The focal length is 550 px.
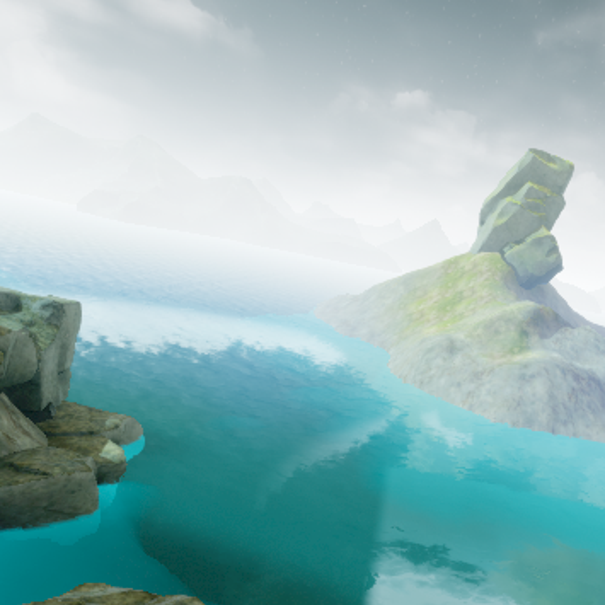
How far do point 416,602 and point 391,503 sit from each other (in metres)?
6.13

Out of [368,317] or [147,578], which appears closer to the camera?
[147,578]

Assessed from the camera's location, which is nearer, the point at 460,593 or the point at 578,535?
the point at 460,593

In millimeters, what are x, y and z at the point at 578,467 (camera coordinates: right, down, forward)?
(18416, 10967, 32884)

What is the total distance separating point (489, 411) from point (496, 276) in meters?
27.0

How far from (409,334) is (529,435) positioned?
75.9 ft

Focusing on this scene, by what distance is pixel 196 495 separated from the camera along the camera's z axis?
31.8 metres

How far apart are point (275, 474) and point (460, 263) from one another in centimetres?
3975

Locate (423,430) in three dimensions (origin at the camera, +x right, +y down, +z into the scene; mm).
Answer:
(8932, 9454, 38488)

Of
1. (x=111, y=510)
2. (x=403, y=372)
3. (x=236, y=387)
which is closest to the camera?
(x=111, y=510)

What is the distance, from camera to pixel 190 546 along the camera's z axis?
2842 centimetres

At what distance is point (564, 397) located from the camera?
3767cm

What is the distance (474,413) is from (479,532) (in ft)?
34.0

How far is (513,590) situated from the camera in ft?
86.2

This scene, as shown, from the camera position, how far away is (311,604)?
79.1 ft

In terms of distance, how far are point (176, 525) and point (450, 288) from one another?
43.9m

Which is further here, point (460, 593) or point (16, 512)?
point (460, 593)

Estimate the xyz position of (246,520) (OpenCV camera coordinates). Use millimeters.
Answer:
(-3208, 12672, 30935)

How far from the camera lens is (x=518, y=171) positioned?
67941 millimetres

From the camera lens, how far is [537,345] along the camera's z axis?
43.9 meters

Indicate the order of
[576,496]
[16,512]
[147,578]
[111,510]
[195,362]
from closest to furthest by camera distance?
[16,512] → [147,578] → [111,510] → [576,496] → [195,362]

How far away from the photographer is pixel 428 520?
2975cm

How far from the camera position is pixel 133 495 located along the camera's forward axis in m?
27.1
